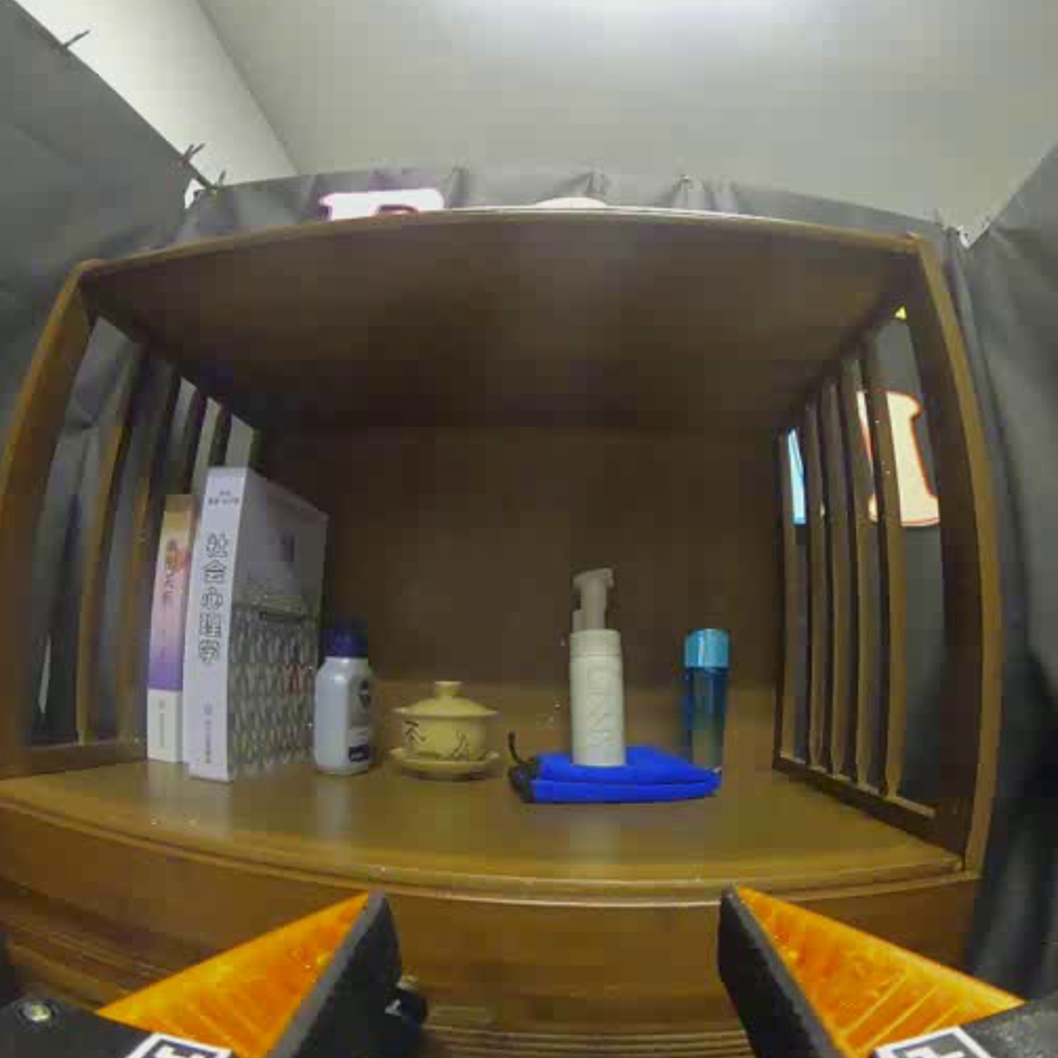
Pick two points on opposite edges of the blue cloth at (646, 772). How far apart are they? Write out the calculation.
True size ≈ 13.0 cm
Opposite edges: (528, 778), (713, 770)
Size in the image = sqrt((713 - 528)^2 + (778 - 770)^2) = 185 px
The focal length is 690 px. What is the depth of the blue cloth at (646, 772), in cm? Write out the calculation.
Depth = focal length * true size / size in the image = 690 * 13.0 / 185 = 48.5 cm
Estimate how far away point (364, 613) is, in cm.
64.4
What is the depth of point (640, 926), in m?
0.267
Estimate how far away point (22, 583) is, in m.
0.324
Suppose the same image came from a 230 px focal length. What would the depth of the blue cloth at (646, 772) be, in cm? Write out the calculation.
Depth = focal length * true size / size in the image = 230 * 13.0 / 185 = 16.2 cm
